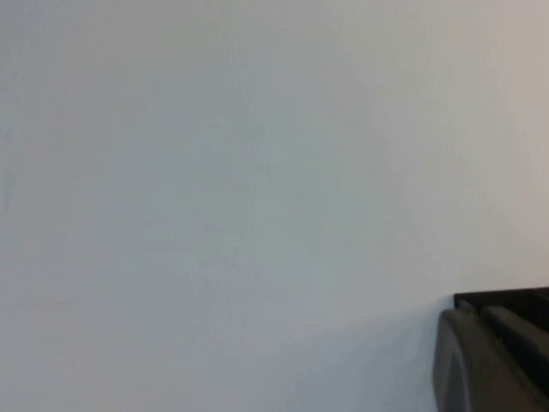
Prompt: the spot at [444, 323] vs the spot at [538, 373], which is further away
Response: The farther one is the spot at [444, 323].

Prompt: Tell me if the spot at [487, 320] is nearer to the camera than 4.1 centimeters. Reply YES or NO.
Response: NO.

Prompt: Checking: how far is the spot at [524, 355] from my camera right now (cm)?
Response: I'd say 8.9 centimeters.

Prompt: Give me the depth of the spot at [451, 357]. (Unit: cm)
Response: It's about 10.0 centimeters away.

